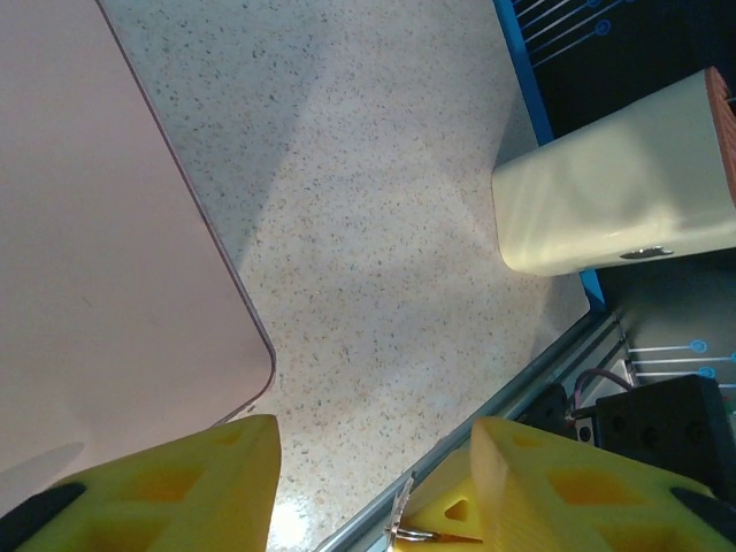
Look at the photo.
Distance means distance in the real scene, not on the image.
Euclidean the spot at pixel column 557, row 120–the spot at pixel column 338, row 265: 467 mm.
d(the spot at pixel column 336, row 33, the spot at pixel column 62, row 374): 337 mm.
the spot at pixel column 557, row 120 vs the spot at pixel column 338, row 265 closest: The spot at pixel column 338, row 265.
depth of the spot at pixel column 192, row 450: 74 mm.
camera-to-spot at pixel column 62, row 374 distance: 138 mm.
range to the spot at pixel column 336, row 33: 372 mm.
